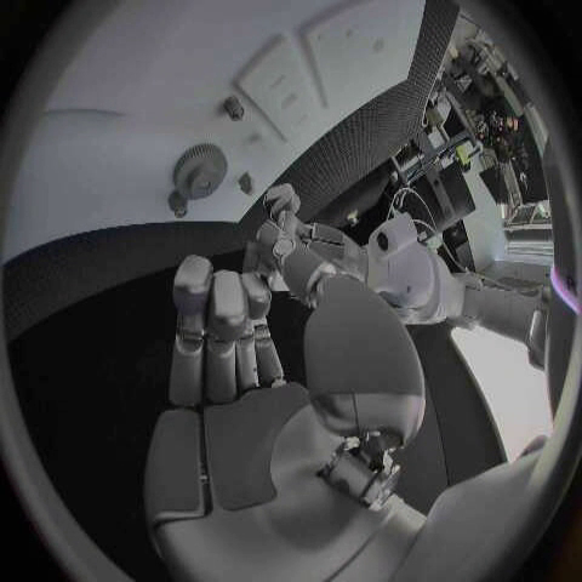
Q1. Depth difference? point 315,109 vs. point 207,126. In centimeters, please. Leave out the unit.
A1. 4.1

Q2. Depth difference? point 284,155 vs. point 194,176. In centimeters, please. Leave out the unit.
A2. 8.0

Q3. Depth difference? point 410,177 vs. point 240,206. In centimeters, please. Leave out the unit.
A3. 56.8

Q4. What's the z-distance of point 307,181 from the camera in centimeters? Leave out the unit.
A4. 33.9

